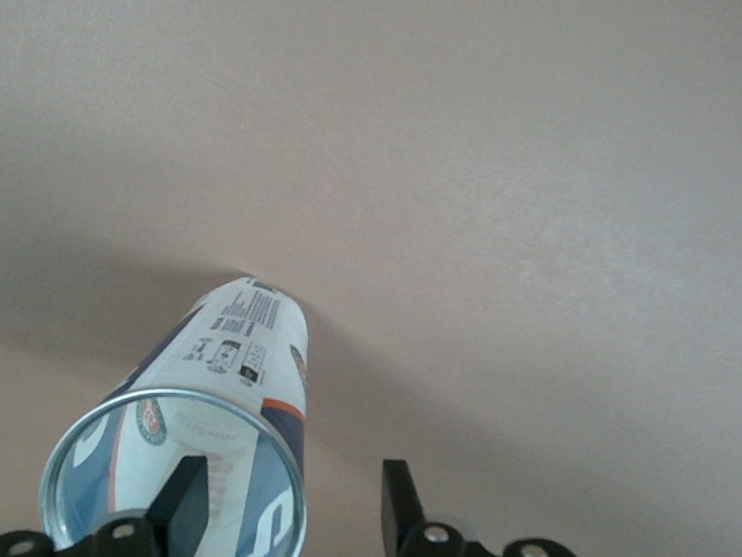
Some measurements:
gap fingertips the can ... 2 inches
